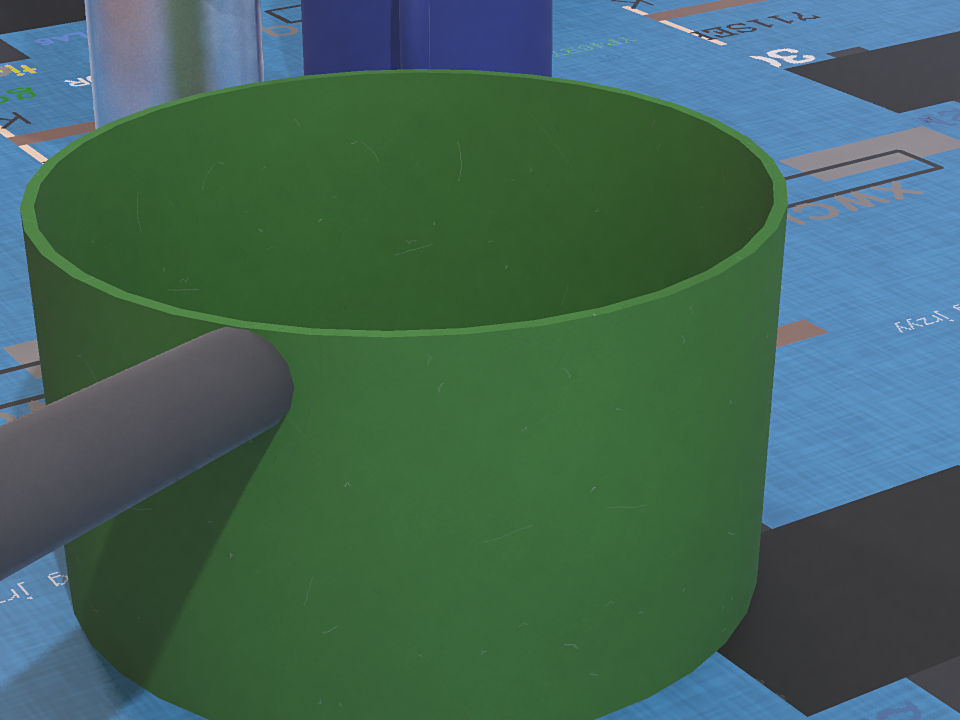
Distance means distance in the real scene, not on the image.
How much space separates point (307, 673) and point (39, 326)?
9.6cm

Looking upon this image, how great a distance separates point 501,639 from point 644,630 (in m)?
0.035

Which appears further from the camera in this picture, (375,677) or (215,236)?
(215,236)

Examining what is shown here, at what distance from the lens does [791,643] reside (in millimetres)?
496

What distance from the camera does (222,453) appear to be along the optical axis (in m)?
0.408

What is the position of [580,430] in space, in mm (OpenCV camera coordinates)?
(20, 14, 437)

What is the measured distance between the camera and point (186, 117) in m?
0.551

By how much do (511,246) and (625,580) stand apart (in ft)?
0.486

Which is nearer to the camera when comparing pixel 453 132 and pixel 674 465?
pixel 674 465

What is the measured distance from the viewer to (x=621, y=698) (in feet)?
1.548

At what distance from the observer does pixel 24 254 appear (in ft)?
2.339

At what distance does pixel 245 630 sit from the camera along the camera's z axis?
0.455 m

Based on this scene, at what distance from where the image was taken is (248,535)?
17.48 inches

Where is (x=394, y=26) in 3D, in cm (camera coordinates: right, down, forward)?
(-3.0, -11.5, 76.5)

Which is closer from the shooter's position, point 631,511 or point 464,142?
point 631,511

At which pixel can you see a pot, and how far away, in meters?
[401,452], 0.429 meters

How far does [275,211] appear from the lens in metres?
0.575

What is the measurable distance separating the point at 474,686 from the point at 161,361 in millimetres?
105
